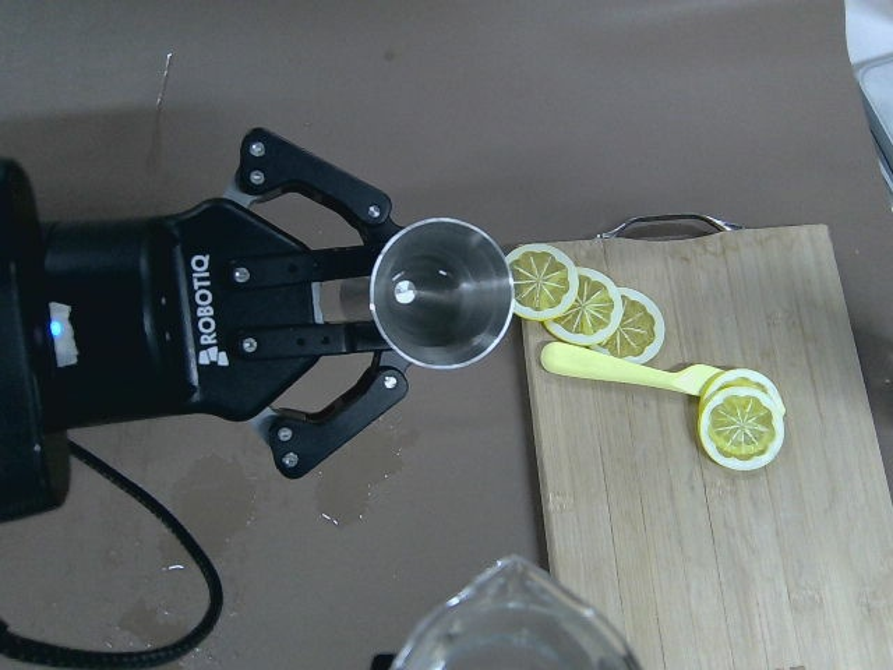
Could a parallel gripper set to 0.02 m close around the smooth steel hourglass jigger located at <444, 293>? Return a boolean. false
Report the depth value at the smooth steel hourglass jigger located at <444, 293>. The smooth steel hourglass jigger located at <444, 293> sits about 25 cm away.
